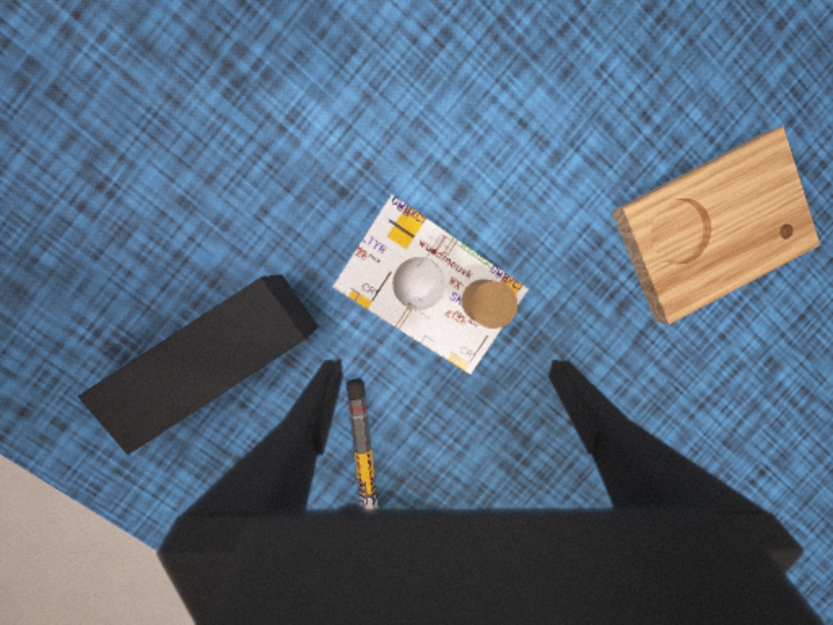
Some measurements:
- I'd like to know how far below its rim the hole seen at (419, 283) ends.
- ~11 millimetres
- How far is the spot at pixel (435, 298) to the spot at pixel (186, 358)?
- ~111 millimetres
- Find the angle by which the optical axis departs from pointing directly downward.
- ~9°
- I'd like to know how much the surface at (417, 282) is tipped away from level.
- ~0°
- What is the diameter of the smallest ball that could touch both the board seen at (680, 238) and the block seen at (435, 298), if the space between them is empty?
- ~67 millimetres
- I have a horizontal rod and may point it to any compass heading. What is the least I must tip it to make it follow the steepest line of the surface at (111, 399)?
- ~0°
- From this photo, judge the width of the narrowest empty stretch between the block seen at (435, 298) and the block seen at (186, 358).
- ~21 millimetres
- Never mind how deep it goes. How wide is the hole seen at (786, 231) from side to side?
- ~8 millimetres
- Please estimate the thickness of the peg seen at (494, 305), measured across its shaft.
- ~20 millimetres
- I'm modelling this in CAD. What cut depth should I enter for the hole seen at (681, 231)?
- ~5 millimetres
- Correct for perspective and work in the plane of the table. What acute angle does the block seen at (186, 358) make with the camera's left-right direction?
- ~33°
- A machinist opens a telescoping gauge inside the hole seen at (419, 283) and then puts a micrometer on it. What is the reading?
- ~24 millimetres
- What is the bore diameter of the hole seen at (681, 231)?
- ~34 millimetres
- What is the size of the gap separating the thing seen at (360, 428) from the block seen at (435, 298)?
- ~36 millimetres
